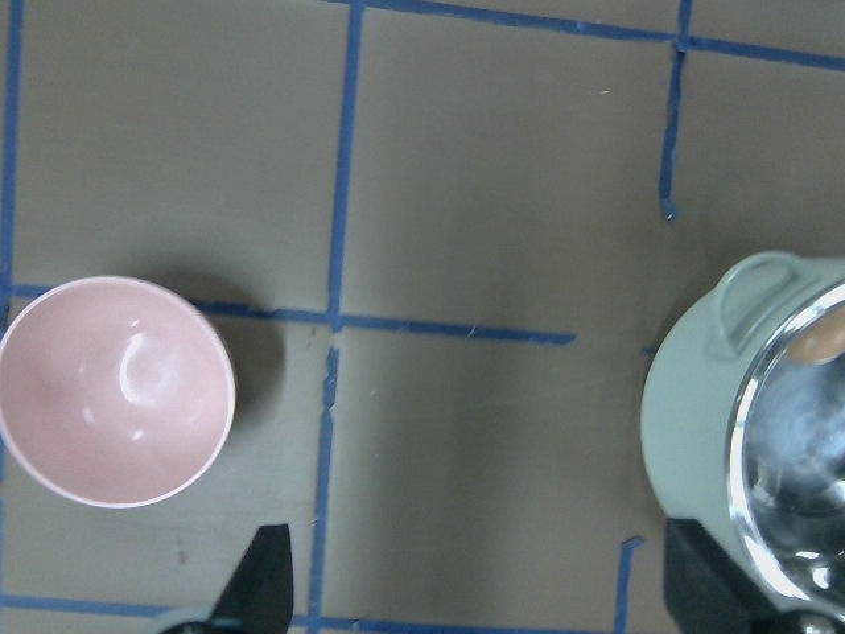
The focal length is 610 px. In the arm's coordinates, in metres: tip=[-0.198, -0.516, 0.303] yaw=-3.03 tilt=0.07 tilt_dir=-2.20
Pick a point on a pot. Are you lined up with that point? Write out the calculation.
Pot: at (743, 399)
Spot straight below the gripper: (422, 374)
Error right in the picture ≈ 0.179 m
Error up in the picture ≈ -0.001 m
Picture right, in the arm's axes = (cos(yaw), sin(yaw)) = (cos(-3.03), sin(-3.03)) = (-0.994, -0.111)
Picture up, in the arm's axes = (-sin(yaw), cos(yaw)) = (0.111, -0.994)
Move = error right × picture right + error up × picture up = 0.179 × (-0.994, -0.111) + (-0.001) × (0.111, -0.994) = (-0.178, -0.019) m
Goal = tip + move = (-0.198, -0.516) + (-0.178, -0.019) = (-0.376, -0.535) m
Distance to move = √((-0.178)² + (-0.019)²) = 0.179 m
Lined up (within 0.02 m)? 0.179 ≥ 0.02, so no
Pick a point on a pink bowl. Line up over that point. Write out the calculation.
Pink bowl: at (119, 382)
Spot straight below the gripper: (422, 374)
Error right in the picture ≈ -0.222 m
Error up in the picture ≈ 0.000 m
Picture right, in the arm's axes = (cos(yaw), sin(yaw)) = (cos(-3.03), sin(-3.03)) = (-0.994, -0.111)
Picture up, in the arm's axes = (-sin(yaw), cos(yaw)) = (0.111, -0.994)
Move = error right × picture right + error up × picture up = -0.222 × (-0.994, -0.111) + 0.000 × (0.111, -0.994) = (0.221, 0.025) m
Goal = tip + move = (-0.198, -0.516) + (0.221, 0.025) = (0.023, -0.491) m
Distance to move = √(0.221² + 0.025²) = 0.222 m
Lined up to begin with (within 0.02 m)? 0.222 ≥ 0.02, so no
